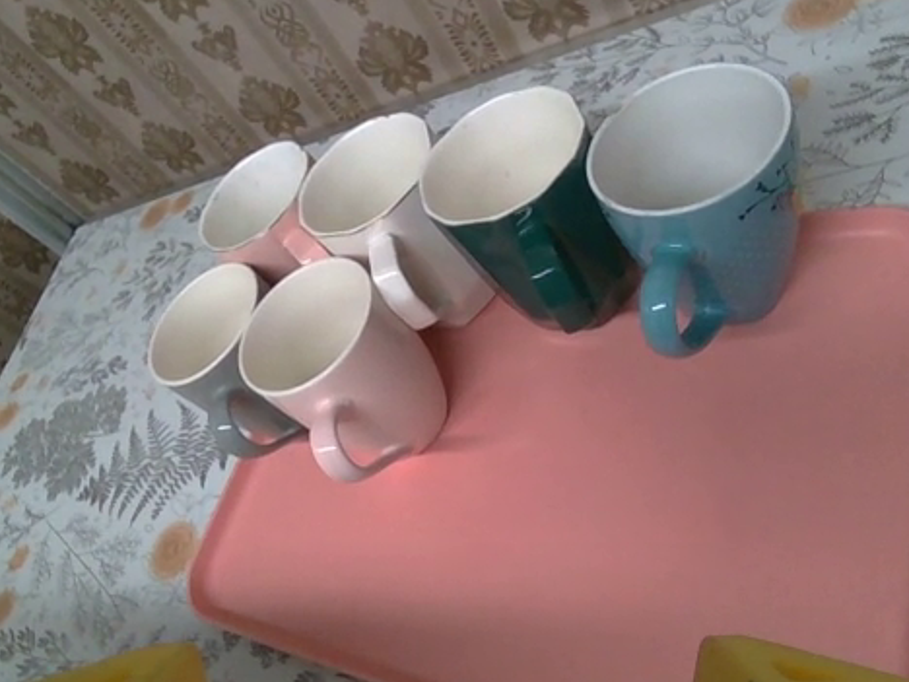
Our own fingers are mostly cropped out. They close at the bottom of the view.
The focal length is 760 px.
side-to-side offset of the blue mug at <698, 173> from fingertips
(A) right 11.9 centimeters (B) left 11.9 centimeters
(A) right 11.9 centimeters

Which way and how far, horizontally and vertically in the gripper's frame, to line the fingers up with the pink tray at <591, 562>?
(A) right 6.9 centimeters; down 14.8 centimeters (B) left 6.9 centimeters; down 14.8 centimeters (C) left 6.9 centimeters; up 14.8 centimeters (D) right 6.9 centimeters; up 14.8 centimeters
(A) right 6.9 centimeters; down 14.8 centimeters

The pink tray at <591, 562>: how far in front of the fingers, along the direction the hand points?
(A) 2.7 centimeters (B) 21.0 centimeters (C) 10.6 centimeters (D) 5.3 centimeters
(B) 21.0 centimeters

